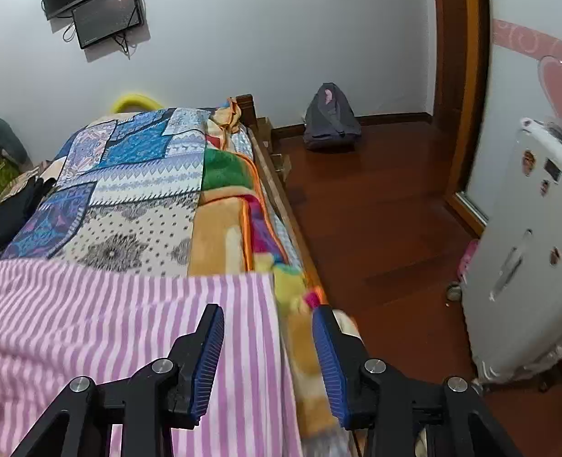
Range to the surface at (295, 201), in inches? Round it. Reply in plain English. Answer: The distance between the lens and the surface at (295, 201) is 50 inches.
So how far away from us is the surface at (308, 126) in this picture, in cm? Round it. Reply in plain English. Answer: The range from the camera to the surface at (308, 126) is 162 centimetres.
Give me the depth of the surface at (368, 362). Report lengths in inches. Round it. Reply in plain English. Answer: In camera coordinates, the surface at (368, 362) has a depth of 3 inches.
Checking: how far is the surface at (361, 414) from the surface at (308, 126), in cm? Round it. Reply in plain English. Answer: The 3D distance between the surface at (361, 414) and the surface at (308, 126) comes to 171 centimetres.
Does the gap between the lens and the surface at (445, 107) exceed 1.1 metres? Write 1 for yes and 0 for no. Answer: 1
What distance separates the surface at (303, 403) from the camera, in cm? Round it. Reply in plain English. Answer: The surface at (303, 403) is at a depth of 22 centimetres.
